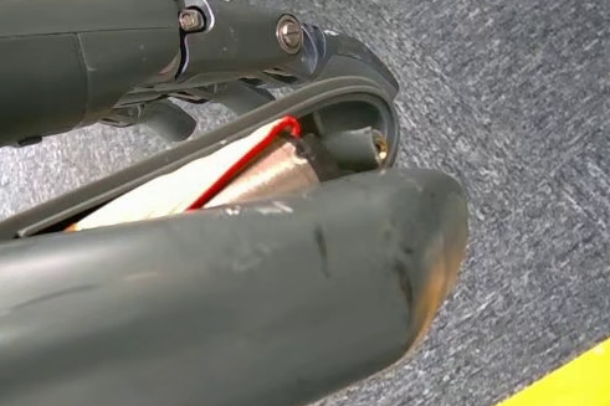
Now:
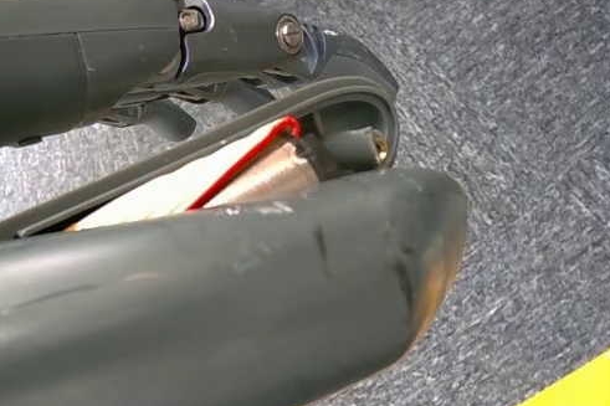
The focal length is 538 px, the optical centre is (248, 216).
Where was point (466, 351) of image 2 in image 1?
[457, 345]
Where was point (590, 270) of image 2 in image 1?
[580, 266]
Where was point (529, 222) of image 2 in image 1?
[521, 218]
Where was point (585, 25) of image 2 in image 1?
[580, 21]
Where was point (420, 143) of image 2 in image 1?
[415, 138]
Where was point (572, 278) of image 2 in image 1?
[562, 274]
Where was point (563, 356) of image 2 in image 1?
[552, 351]
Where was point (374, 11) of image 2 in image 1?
[371, 5]
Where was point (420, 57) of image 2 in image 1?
[416, 52]
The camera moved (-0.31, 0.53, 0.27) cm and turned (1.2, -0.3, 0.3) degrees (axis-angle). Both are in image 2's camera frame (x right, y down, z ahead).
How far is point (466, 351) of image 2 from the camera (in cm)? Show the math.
Match in image 1: (457, 345)
Lens distortion: small
Corrected for the turn = (457, 345) rotated by (-1.2, 0.3, -0.3) degrees = (462, 356)
Parallax in y = 356 − 351 = 5 px, too small to triangulate
Estimated depth ≈ 52.5 cm
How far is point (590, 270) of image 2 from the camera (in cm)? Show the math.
Match in image 1: (580, 266)
Lens distortion: small
Corrected for the turn = (580, 266) rotated by (-1.2, 0.3, -0.3) degrees = (585, 276)
Parallax in y = 276 − 270 = 6 px, too small to triangulate
Estimated depth ≈ 48.7 cm
